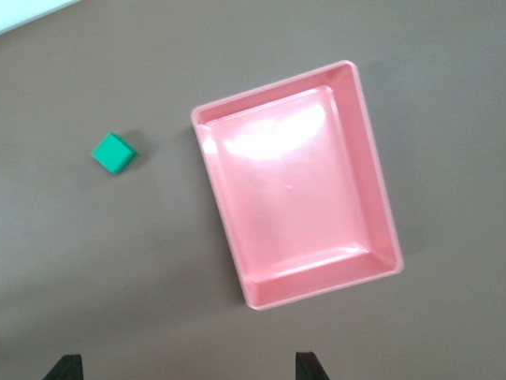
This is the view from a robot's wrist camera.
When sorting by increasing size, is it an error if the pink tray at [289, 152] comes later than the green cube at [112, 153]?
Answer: No
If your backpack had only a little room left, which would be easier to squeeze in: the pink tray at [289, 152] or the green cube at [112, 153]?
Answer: The green cube
